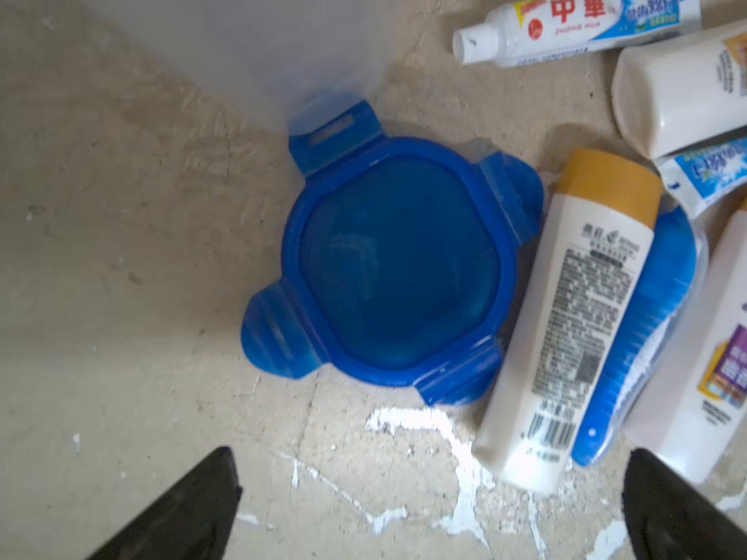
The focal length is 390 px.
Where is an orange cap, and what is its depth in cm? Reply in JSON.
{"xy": [602, 177], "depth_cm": 14.3}
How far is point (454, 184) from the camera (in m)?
0.145
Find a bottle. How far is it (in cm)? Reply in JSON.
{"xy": [598, 232], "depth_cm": 14.1}
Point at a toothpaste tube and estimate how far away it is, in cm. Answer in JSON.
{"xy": [637, 7], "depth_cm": 15.4}
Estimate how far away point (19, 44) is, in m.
0.132
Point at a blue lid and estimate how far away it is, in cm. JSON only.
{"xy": [408, 223], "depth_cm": 14.7}
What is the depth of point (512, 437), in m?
0.141
